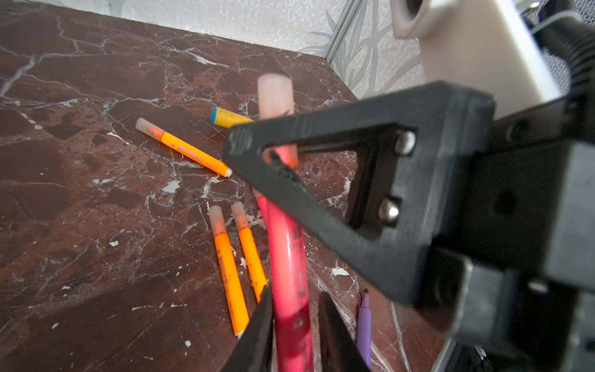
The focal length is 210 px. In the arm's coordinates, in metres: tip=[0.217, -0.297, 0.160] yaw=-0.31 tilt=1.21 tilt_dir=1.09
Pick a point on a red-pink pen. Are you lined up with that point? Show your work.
Red-pink pen: at (287, 257)
Spot straight below the gripper: (294, 306)
Gap right in the picture ≈ -0.013 m
Gap up in the picture ≈ 0.009 m
Picture right, in the arm's axes = (cos(yaw), sin(yaw)) = (cos(-0.31), sin(-0.31)) = (0.952, -0.305)
Picture up, in the arm's axes = (-sin(yaw), cos(yaw)) = (0.305, 0.952)
Move = gap right × picture right + gap up × picture up = -0.013 × (0.952, -0.305) + 0.009 × (0.305, 0.952) = (-0.010, 0.013) m
New position = tip + move = (0.217, -0.297) + (-0.010, 0.013) = (0.207, -0.284) m
Length of the move = √((-0.010)² + 0.013²) = 0.016 m
Lined up (within 0.02 m)? 0.016 < 0.02, so yes
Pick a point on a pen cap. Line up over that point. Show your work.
Pen cap: at (275, 96)
Spot straight below the gripper: (294, 306)
Gap right in the picture ≈ -0.033 m
Gap up in the picture ≈ 0.063 m
Picture right, in the arm's axes = (cos(yaw), sin(yaw)) = (cos(-0.31), sin(-0.31)) = (0.952, -0.305)
Picture up, in the arm's axes = (-sin(yaw), cos(yaw)) = (0.305, 0.952)
Move = gap right × picture right + gap up × picture up = -0.033 × (0.952, -0.305) + 0.063 × (0.305, 0.952) = (-0.012, 0.070) m
New position = tip + move = (0.217, -0.297) + (-0.012, 0.070) = (0.205, -0.227) m
Length of the move = √((-0.012)² + 0.070²) = 0.071 m
Already lined up (within 0.02 m)? 0.071 ≥ 0.02, so no
